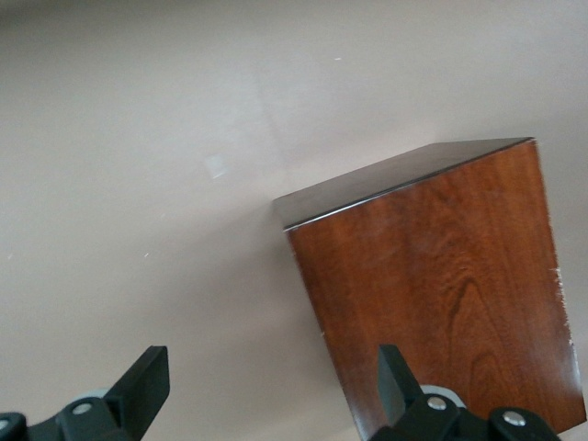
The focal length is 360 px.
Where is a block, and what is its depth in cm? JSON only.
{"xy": [424, 248], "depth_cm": 34.6}
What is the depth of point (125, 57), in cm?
47.2
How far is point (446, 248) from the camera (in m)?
0.35
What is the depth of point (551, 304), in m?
0.38
